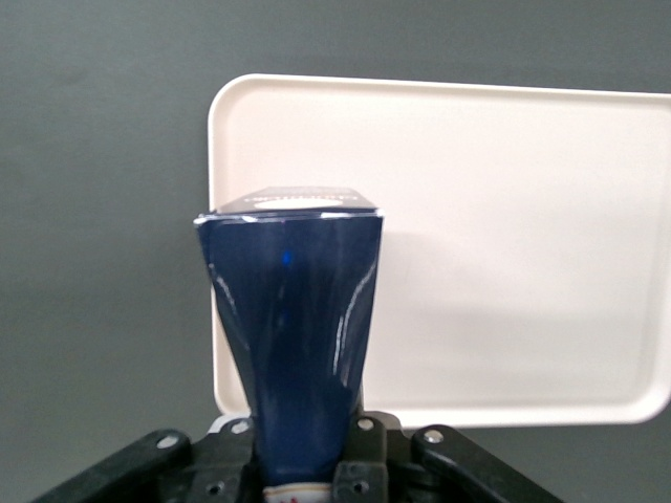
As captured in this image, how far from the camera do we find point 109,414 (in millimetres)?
314

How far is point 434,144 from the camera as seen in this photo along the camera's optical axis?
0.988ft

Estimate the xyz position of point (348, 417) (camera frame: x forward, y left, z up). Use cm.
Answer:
(10.7, -0.3, -4.2)

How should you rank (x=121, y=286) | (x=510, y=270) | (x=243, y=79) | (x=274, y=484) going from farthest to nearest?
(x=510, y=270) > (x=121, y=286) > (x=243, y=79) > (x=274, y=484)

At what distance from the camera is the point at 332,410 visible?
0.10 meters

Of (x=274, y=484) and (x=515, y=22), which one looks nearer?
(x=274, y=484)

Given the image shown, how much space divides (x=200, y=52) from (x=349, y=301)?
0.853 ft

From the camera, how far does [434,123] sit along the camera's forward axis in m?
0.30

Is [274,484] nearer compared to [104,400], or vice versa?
[274,484]

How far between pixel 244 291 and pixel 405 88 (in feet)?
0.82

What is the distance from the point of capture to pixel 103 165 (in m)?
0.29

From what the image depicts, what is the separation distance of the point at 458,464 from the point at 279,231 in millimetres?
69

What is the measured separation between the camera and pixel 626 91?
1.011ft

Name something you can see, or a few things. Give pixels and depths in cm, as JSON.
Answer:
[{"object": "cookie box", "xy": [294, 346], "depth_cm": 9.7}, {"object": "tray", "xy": [503, 231], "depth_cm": 31.6}]

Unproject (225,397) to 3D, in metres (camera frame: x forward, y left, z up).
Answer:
(0.313, 0.087, -0.109)

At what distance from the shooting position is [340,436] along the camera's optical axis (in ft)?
0.34

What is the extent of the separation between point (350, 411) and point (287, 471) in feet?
0.07

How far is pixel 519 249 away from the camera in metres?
0.32
